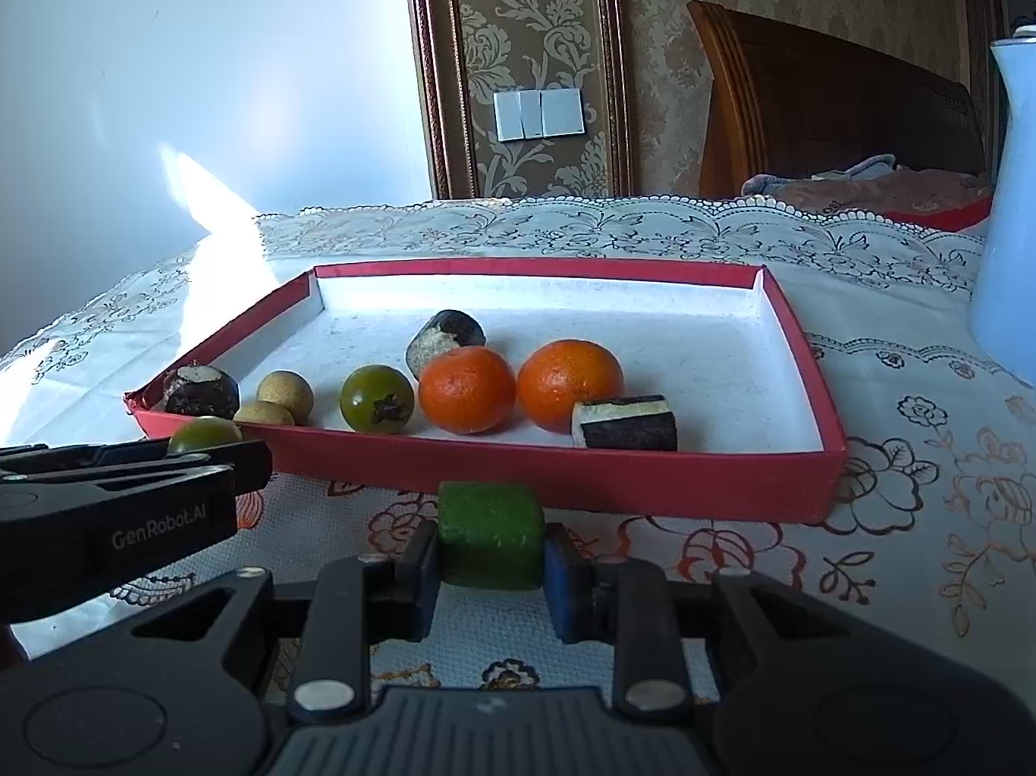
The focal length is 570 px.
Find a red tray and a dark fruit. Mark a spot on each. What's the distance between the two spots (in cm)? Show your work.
Red tray: pixel (706, 334), depth ≈ 31.0 cm
Dark fruit: pixel (378, 396), depth ≈ 24.2 cm
Offset in the image plane ≈ 17.8 cm
Depth offset = 31.0 − 24.2 = 6.8 cm
Distance = √(offset in the image plane² + depth offset²) = √(17.8² + 6.8²) = 19.1 cm
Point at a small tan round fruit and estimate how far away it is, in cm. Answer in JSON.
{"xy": [285, 389], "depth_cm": 26.2}
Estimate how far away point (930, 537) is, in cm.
16.0
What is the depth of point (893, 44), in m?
1.275
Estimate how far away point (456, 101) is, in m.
0.855
